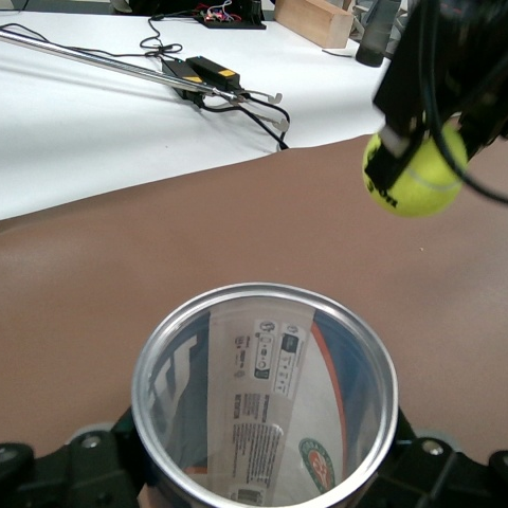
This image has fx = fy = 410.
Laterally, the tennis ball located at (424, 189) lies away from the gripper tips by 9 cm right.
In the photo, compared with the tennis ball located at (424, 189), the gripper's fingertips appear lower.
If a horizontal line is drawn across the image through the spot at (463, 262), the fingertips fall below it.
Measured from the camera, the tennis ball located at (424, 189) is 27 cm away.
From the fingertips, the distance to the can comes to 1 cm.
